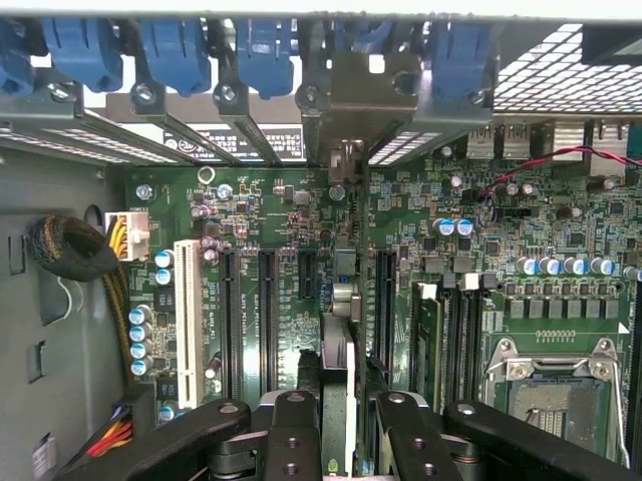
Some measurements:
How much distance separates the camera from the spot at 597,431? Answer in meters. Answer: Around 0.218m.
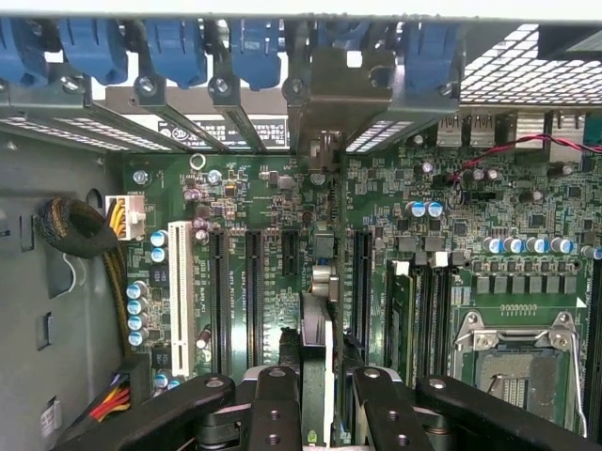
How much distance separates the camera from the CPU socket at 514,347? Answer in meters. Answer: Around 0.219m.
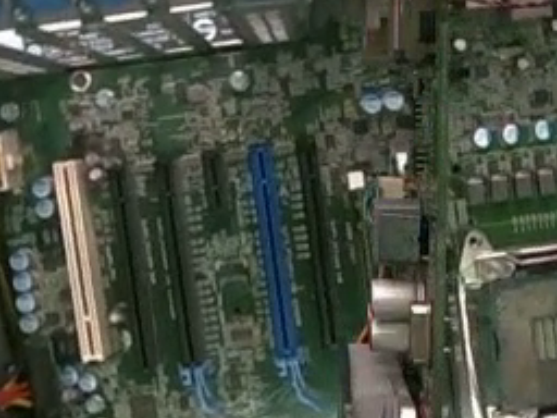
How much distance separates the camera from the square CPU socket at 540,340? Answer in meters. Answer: Around 0.370m.
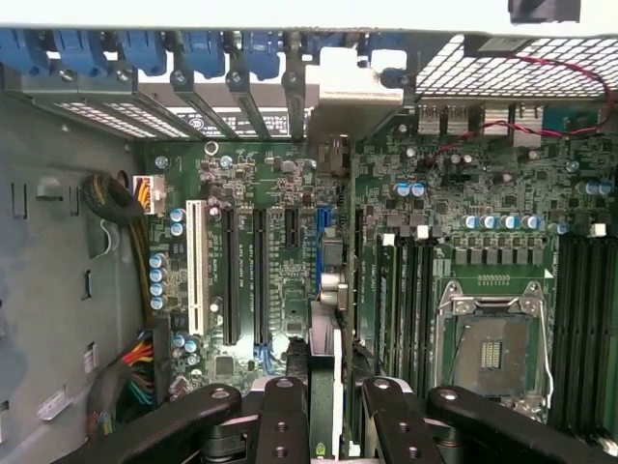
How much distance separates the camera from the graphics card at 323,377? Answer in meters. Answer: Around 0.127m.
